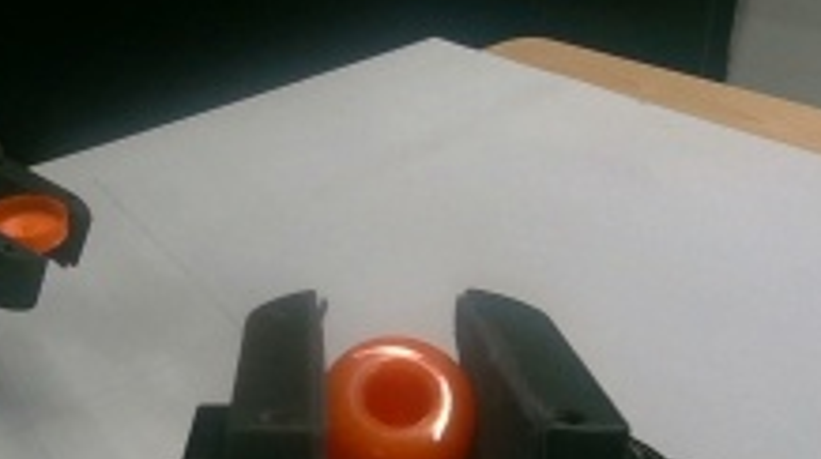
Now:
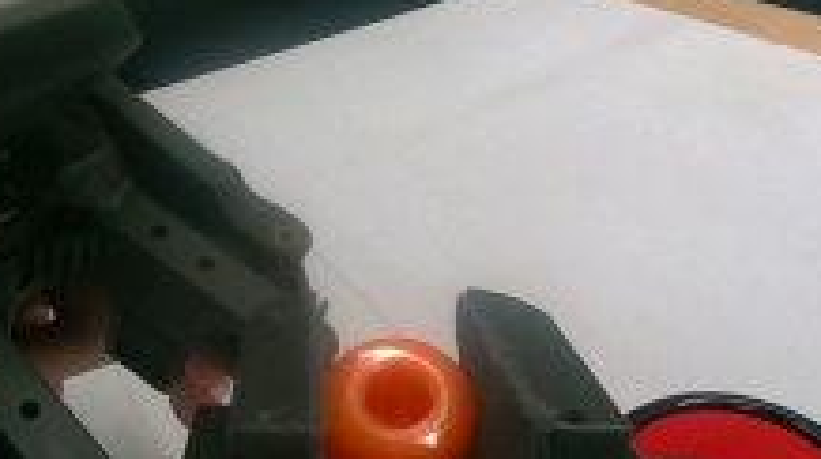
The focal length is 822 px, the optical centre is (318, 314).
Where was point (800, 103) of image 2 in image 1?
[661, 156]
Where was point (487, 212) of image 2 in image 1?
[378, 264]
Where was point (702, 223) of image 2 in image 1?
[569, 269]
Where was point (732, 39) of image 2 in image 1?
[606, 98]
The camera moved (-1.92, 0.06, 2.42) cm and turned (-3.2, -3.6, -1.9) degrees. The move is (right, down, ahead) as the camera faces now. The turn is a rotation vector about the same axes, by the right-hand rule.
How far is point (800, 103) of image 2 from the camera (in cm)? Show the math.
In image 1: (661, 156)
Lens distortion: small
Without the rotation = (661, 156) rotated by (3.2, 3.6, 1.9) degrees = (734, 115)
Shift in x = 734 - 800 = -66 px
Pixels from centre = 734 - 318 = 416 px
Depth = (focal length × move right - pixels from centre × move ahead) / shift = (822 × (-1.92) - 416 × 2.42) / (-66) = (-1578.24 - 1006.72) / (-66) = -2584.96 / (-66) = 39.2 cm
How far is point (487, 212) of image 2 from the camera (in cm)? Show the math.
In image 1: (378, 264)
Lens distortion: small
Without the rotation = (378, 264) rotated by (3.2, 3.6, 1.9) degrees = (433, 220)
Shift in x = 433 - 487 = -54 px
Pixels from centre = 433 - 318 = 115 px
Depth = (focal length × move right - pixels from centre × move ahead) / shift = (822 × (-1.92) - 115 × 2.42) / (-54) = (-1578.24 - 278.3) / (-54) = -1856.54 / (-54) = 34.4 cm
